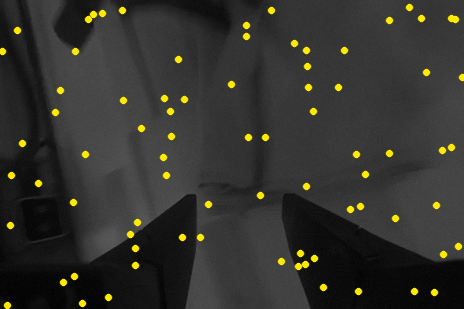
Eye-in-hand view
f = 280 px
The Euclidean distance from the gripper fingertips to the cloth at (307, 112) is 9.7 cm.
